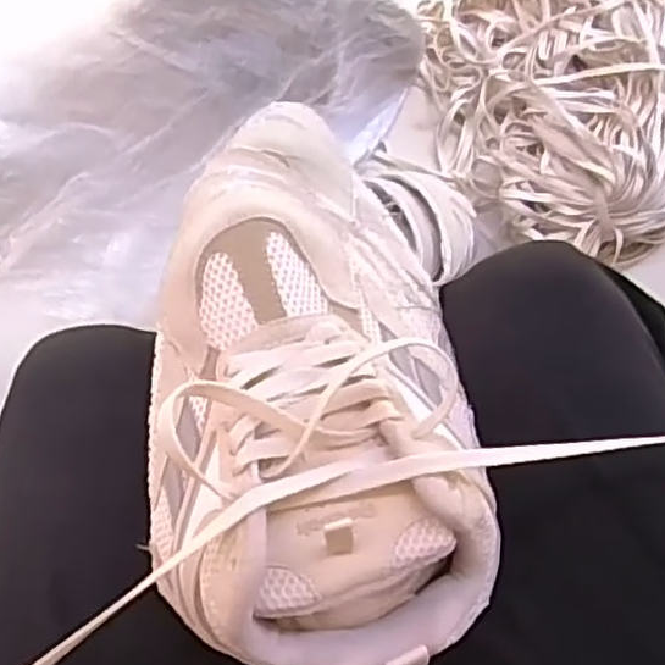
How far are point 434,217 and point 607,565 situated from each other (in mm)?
454

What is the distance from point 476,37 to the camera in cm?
87.6

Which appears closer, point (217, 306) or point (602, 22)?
point (217, 306)

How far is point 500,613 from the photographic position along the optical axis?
34.3cm

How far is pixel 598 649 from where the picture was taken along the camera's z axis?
0.321 metres

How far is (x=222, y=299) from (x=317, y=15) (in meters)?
0.415

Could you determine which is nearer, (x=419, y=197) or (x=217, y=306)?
(x=217, y=306)

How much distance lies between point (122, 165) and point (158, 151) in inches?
1.12

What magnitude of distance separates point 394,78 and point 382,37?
0.111 m

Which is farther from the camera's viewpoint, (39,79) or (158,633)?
(39,79)

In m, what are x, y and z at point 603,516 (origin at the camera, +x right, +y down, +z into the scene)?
(0.119, 0.081, 0.343)

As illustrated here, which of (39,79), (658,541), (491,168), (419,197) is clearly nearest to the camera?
(658,541)

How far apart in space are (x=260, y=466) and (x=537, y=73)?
651mm

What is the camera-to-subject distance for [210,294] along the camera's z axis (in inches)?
13.89

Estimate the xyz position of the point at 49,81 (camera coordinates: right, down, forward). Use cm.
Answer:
(-21.3, -18.9, 63.8)

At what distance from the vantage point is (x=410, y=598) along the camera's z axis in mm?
326

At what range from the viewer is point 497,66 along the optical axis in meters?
0.866

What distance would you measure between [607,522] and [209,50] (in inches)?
18.53

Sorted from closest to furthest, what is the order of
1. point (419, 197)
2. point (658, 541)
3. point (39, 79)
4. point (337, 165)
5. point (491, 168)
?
point (658, 541)
point (337, 165)
point (39, 79)
point (419, 197)
point (491, 168)

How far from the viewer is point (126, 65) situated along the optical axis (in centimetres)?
62.4

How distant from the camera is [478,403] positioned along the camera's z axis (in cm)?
39.0

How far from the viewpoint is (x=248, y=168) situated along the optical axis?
422 millimetres

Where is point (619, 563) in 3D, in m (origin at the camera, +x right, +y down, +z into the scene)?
(0.123, 0.099, 0.333)
